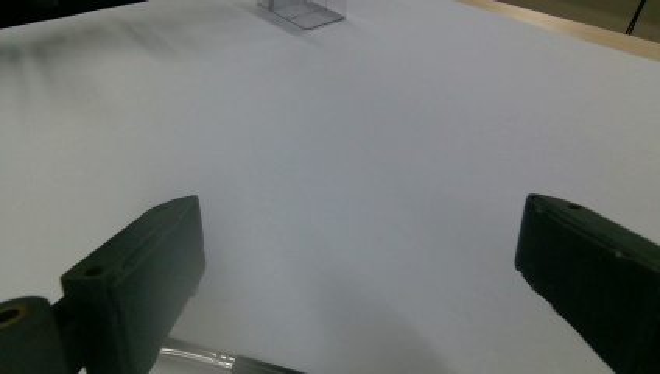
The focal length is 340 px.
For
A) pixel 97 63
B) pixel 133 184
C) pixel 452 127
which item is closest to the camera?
pixel 133 184

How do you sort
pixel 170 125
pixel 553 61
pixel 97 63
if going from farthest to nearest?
pixel 97 63 > pixel 553 61 > pixel 170 125

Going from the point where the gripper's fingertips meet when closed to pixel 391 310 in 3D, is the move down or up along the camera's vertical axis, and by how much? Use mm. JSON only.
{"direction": "down", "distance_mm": 49}

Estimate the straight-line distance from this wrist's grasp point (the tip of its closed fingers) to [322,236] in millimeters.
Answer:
73

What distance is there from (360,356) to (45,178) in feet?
0.77

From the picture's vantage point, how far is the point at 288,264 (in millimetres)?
170

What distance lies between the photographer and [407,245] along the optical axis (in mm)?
174

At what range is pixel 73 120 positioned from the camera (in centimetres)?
27.5

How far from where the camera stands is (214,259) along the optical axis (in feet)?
0.57

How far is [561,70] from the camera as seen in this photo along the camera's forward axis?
288 mm

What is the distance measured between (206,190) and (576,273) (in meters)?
0.19

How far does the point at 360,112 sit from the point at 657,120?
205 mm

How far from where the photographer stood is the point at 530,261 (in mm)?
84

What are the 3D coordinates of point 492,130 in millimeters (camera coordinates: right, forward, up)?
(114, 235, 39)

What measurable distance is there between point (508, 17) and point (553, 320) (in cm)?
35.3

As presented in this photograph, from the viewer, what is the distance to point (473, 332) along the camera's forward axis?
141mm

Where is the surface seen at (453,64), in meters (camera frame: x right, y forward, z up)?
(0.113, 0.306, 0.110)

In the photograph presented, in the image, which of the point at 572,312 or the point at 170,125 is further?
the point at 170,125

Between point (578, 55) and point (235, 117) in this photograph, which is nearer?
point (235, 117)

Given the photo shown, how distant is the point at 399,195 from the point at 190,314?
12.5 centimetres

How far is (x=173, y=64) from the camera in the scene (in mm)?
338

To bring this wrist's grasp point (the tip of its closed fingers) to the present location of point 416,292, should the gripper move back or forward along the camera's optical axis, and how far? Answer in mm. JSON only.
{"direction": "forward", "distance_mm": 43}

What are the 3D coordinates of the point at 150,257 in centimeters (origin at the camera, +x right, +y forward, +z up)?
(-3.1, 5.8, -1.2)

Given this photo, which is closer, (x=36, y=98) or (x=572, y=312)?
(x=572, y=312)

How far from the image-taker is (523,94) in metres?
0.27

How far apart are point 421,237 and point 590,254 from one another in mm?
109

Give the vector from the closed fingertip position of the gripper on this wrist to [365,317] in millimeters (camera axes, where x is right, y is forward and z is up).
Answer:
(7, 36, -51)
